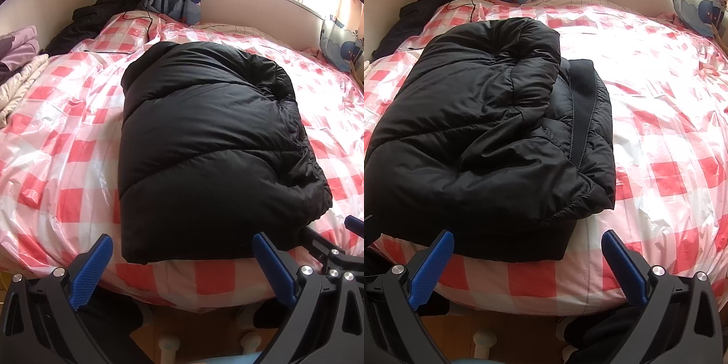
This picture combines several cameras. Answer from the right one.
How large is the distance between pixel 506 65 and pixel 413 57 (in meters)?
0.559

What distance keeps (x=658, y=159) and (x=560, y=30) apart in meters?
0.583

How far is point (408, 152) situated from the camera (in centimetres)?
11.0

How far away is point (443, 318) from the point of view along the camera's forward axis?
481 mm

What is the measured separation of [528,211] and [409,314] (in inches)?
3.87

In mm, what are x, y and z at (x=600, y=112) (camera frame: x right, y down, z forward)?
(74, -91, 222)

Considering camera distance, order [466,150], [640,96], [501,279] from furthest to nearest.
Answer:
[640,96] → [501,279] → [466,150]

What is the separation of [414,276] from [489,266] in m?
0.145

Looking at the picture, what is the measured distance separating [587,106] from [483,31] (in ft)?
0.600

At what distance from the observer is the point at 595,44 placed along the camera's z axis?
1.433ft

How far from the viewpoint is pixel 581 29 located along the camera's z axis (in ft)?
1.636

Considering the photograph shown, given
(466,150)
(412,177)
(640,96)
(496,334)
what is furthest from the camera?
(496,334)

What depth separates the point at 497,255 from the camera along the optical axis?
0.545 ft

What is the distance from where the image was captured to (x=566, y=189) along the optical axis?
139 millimetres

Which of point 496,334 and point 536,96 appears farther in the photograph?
point 496,334

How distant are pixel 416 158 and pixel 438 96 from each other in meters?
0.058

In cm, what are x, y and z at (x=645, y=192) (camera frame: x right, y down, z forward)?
(14.0, 1.5, 22.6)

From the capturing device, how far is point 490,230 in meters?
0.122

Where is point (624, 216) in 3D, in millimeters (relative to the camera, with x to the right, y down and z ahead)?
(99, 42, 212)

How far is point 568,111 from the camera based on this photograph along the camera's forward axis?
0.668 feet

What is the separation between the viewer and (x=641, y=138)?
0.897 ft

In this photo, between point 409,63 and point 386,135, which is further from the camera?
point 409,63

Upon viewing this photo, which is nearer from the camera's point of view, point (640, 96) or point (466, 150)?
point (466, 150)
